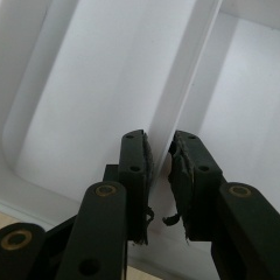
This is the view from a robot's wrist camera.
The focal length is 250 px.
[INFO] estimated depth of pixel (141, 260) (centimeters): 8
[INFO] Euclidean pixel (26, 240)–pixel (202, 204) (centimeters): 5
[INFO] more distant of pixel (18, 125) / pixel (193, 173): pixel (18, 125)
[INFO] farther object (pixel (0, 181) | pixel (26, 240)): pixel (0, 181)
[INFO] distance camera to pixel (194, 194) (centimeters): 8
